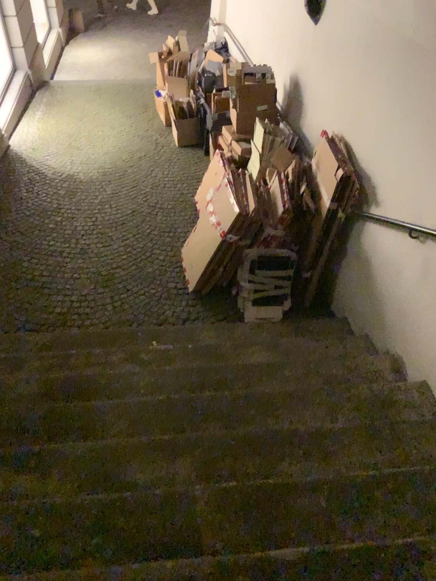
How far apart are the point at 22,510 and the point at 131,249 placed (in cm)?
290

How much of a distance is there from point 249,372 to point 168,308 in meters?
1.23

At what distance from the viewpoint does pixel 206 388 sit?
8.87 feet

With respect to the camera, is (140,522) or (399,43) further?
(399,43)

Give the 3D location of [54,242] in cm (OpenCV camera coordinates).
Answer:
(-150, -38, 447)

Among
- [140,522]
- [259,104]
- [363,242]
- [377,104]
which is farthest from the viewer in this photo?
[259,104]

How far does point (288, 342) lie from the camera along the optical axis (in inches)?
129

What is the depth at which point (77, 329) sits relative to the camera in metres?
3.59

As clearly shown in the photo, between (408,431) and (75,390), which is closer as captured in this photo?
(408,431)

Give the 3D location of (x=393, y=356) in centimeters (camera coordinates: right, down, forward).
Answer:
(106, 44, 292)

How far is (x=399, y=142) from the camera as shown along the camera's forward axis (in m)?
2.70

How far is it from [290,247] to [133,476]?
2.28 meters

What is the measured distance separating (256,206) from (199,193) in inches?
26.8

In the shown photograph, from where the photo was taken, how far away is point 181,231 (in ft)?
15.4

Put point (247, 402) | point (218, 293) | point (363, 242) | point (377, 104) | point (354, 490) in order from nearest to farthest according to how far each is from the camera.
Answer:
point (354, 490)
point (247, 402)
point (377, 104)
point (363, 242)
point (218, 293)

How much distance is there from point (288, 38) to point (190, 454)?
12.3 feet

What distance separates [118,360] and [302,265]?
163cm

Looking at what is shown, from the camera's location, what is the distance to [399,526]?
172 cm

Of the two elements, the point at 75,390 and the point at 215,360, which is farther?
the point at 215,360

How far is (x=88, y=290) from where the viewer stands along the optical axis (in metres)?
4.02

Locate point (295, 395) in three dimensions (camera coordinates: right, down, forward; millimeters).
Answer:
(416, 589, 2572)

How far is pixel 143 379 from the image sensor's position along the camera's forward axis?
2824 mm

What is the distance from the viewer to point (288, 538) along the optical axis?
1692 mm
